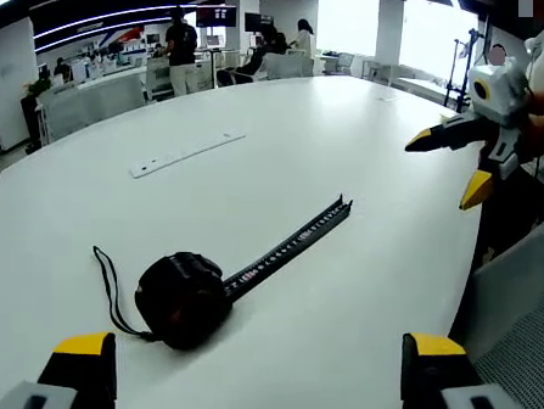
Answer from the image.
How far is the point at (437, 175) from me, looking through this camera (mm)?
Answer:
542 millimetres
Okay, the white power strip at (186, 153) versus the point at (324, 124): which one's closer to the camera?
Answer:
the white power strip at (186, 153)
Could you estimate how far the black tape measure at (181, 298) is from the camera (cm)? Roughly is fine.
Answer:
19 centimetres
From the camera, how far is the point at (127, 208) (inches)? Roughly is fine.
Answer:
16 inches
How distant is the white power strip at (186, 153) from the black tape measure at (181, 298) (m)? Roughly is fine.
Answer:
0.43 metres
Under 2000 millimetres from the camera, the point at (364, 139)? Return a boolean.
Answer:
true
